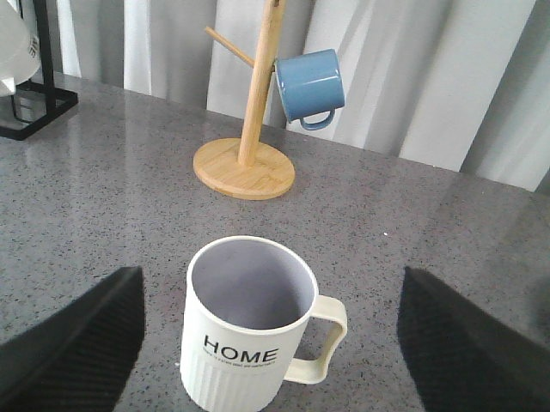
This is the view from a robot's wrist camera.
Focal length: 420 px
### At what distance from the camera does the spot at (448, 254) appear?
I'd say 48.9 cm.

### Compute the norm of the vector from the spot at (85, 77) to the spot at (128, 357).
Best guess: 68.1 cm.

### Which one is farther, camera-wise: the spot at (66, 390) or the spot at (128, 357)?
It's the spot at (128, 357).

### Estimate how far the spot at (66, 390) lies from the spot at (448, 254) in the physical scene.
Roughly 47.9 cm.

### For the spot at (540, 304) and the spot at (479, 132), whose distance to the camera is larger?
It would be the spot at (479, 132).

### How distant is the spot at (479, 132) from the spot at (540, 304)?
I'd say 29.0 cm.

